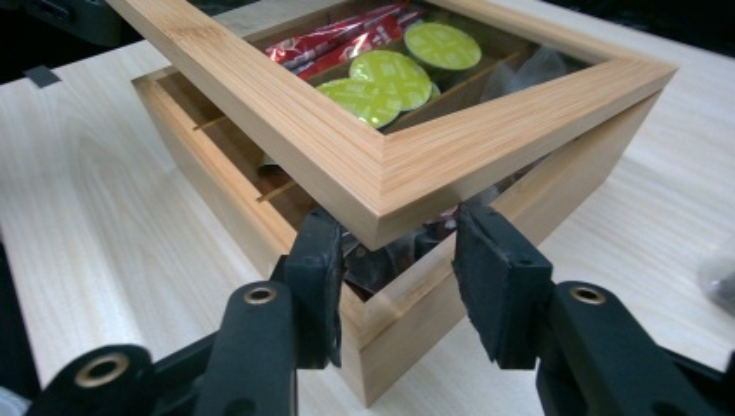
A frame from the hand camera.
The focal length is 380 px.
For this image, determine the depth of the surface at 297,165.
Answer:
10.3 centimeters
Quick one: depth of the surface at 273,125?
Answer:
10.6 centimeters
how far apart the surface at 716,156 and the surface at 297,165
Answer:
33.8 centimeters
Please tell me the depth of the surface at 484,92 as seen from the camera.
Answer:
21.9 centimeters
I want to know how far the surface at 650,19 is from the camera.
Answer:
174.6 centimeters
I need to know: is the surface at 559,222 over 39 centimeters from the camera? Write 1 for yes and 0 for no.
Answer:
0
